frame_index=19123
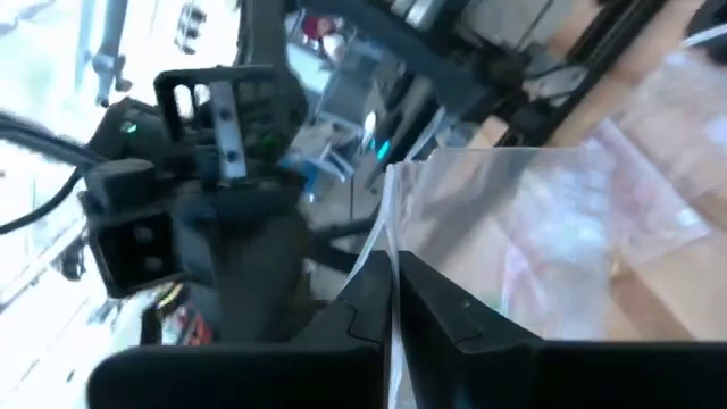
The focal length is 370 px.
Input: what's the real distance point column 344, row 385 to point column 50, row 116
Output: about 430.2 cm
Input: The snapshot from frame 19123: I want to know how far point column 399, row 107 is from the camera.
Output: about 95.7 cm
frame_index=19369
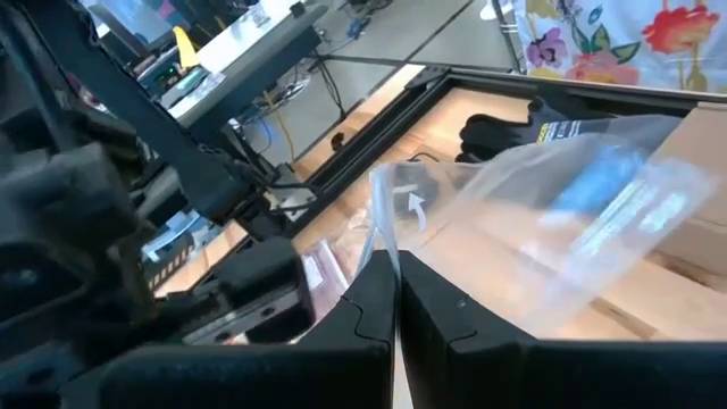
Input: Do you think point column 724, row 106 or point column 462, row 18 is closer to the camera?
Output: point column 724, row 106
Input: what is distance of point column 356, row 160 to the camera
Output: about 57.9 cm
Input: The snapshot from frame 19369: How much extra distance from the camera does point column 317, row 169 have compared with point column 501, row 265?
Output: about 26.7 cm
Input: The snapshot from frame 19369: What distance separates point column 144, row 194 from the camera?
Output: about 82.0 cm
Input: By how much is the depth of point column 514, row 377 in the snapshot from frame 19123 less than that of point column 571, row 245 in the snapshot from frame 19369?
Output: 27.1 cm
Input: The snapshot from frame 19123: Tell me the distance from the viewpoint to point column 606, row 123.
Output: about 43.6 cm
